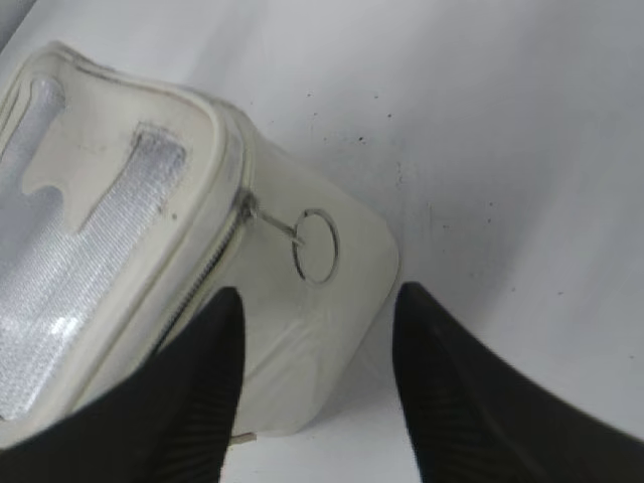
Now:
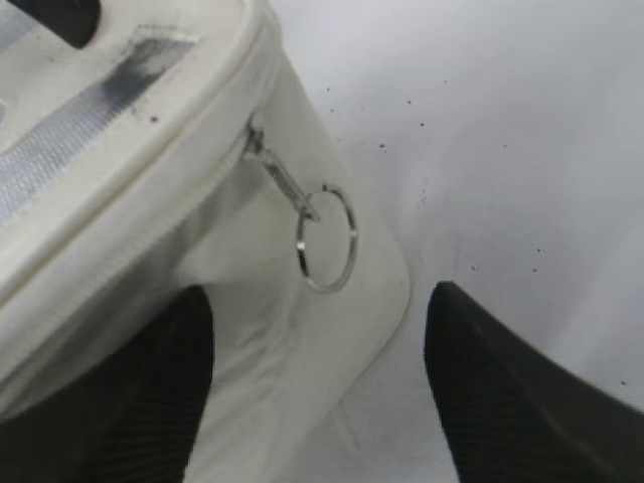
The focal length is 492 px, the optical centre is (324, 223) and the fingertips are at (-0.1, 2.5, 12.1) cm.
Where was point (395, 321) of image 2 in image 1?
[391, 280]
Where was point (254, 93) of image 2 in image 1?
[230, 186]
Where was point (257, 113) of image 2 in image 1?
[240, 192]
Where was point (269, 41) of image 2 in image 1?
[234, 148]
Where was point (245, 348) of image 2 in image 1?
[274, 341]
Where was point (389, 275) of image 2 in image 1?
[380, 249]
